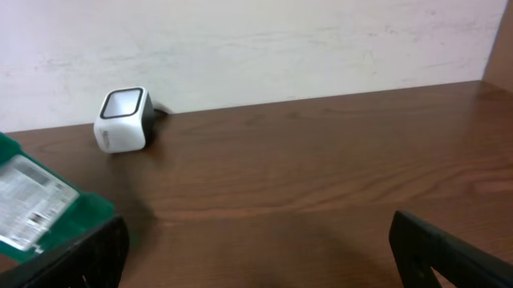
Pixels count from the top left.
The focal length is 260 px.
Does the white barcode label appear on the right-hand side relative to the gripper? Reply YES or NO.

NO

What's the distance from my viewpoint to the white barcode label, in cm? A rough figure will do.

20

